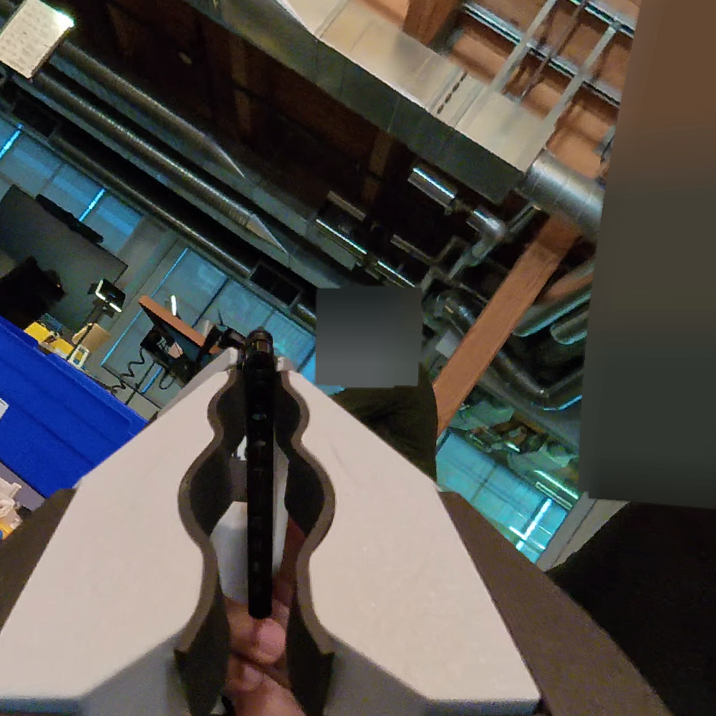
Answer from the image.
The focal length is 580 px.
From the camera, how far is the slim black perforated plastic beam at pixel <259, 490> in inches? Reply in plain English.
Estimated at 5.5 inches.
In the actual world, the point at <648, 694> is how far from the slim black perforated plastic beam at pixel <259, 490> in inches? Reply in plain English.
About 3.7 inches.
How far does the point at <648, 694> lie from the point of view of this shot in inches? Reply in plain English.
2.6 inches from the camera.
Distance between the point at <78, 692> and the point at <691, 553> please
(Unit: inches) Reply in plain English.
Around 11.3 inches, point to point.
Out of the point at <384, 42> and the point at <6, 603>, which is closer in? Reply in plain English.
The point at <6, 603>.
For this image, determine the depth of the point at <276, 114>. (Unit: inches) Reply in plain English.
It's roughly 187.9 inches from the lens.
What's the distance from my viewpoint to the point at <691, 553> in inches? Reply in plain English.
The camera is 10.9 inches from the point at <691, 553>.
